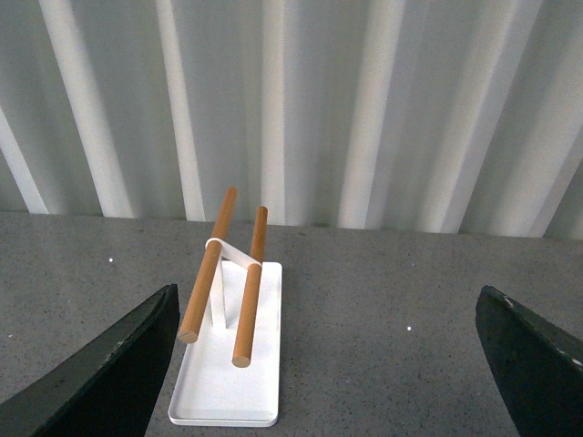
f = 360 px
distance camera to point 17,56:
54.5 centimeters
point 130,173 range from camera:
64.4 centimeters
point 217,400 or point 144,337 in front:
point 144,337
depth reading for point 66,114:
60.4 centimeters
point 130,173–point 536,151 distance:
69.8 centimeters
